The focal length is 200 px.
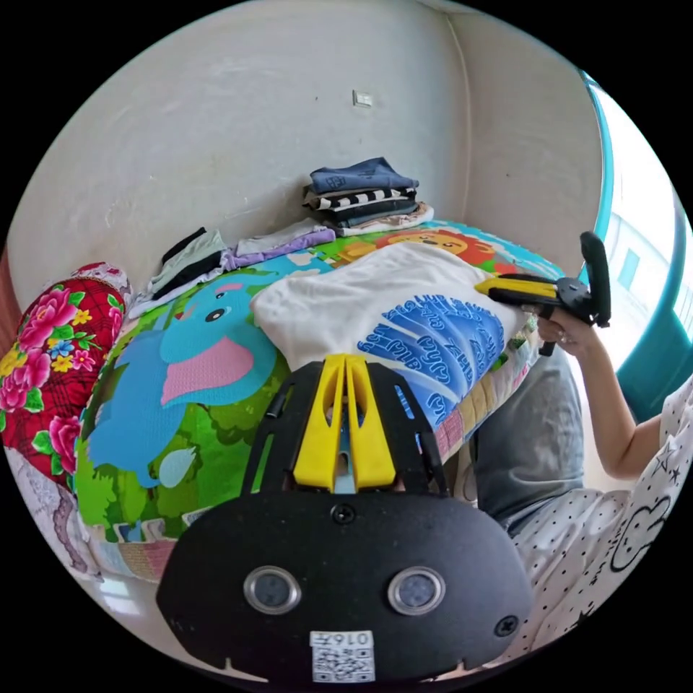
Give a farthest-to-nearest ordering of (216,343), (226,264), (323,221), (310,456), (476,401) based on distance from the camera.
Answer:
(323,221) > (226,264) > (216,343) > (476,401) > (310,456)

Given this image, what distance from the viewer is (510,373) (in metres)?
0.323

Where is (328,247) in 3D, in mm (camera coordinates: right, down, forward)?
(-79, -398, 705)

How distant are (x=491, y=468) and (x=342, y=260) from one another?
2.489 feet

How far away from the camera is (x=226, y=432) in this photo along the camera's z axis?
0.753ft

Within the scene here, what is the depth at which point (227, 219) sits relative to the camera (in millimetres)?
807

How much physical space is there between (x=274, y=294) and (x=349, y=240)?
562 millimetres

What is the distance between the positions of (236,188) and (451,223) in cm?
116.2

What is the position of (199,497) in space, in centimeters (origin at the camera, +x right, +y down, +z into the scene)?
(-18.3, 17.5, 16.9)

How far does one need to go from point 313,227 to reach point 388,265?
54.1 centimetres

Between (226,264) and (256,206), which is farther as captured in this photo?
(256,206)

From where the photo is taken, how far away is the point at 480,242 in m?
0.666

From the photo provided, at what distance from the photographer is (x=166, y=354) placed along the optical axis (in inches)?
13.84

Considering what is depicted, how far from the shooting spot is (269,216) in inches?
36.04

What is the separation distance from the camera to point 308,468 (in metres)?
0.063

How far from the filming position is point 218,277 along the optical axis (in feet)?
2.076

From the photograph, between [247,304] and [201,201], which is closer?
[247,304]

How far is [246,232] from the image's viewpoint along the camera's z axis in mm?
903

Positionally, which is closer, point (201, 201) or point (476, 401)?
point (476, 401)

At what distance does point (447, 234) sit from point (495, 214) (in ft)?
4.435

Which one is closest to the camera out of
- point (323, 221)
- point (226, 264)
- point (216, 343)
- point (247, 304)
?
point (216, 343)

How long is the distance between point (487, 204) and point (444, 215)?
1.551 feet

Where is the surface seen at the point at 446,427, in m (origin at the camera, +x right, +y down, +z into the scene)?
(0.138, 0.105, 0.259)
